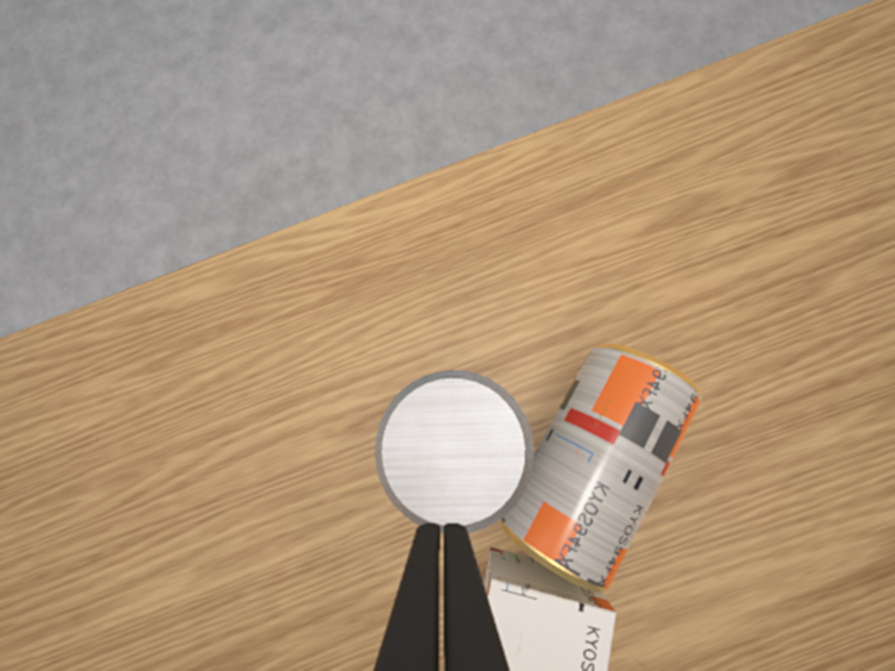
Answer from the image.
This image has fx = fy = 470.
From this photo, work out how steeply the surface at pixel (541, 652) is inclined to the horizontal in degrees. 0°
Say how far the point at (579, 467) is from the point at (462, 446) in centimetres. 8.3cm
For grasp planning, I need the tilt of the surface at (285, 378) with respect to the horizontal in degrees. 0°
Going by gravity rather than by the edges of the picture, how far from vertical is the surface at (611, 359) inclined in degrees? 44°
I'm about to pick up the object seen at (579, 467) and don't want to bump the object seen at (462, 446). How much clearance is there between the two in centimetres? 0.6cm
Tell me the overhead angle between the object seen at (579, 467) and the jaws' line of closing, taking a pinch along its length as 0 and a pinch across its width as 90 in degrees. 60°
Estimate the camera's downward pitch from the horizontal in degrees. 78°
